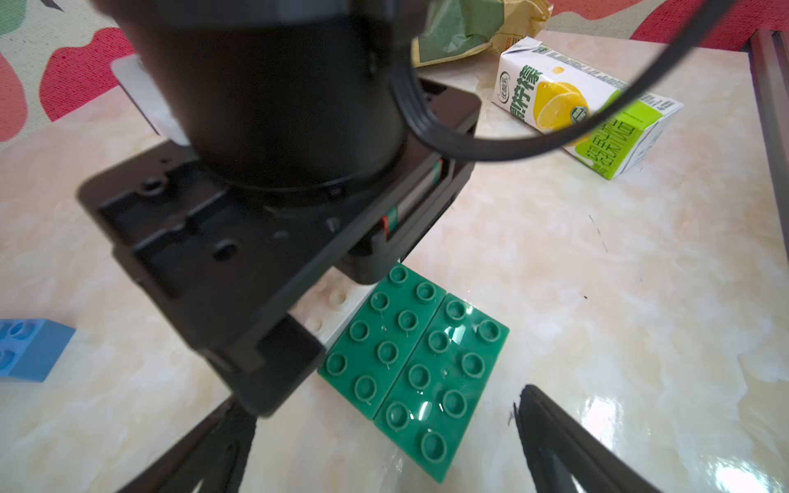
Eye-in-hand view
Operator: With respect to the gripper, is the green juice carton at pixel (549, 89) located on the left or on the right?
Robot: Right
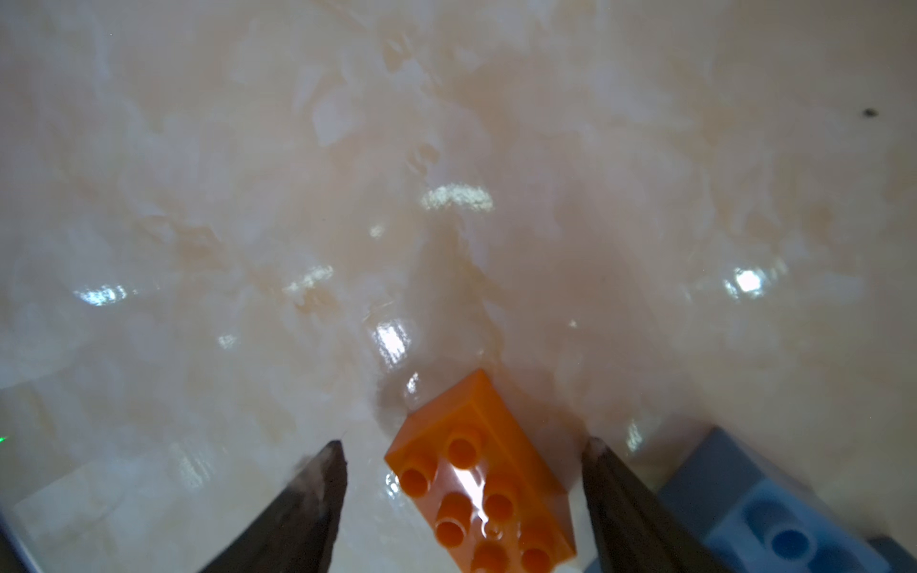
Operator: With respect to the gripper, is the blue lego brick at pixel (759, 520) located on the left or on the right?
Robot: Right
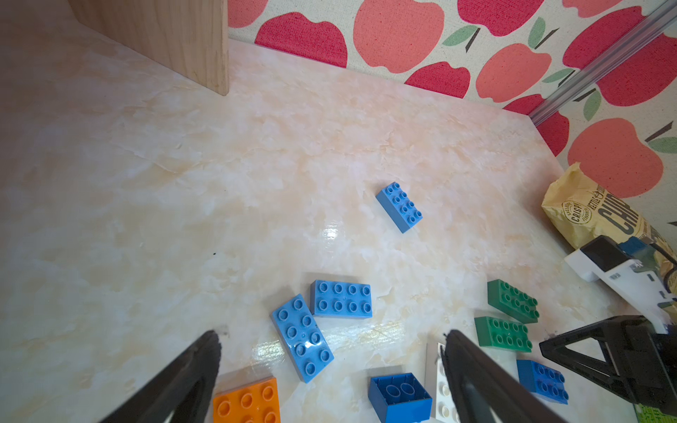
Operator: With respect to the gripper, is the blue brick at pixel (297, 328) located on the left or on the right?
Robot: Left
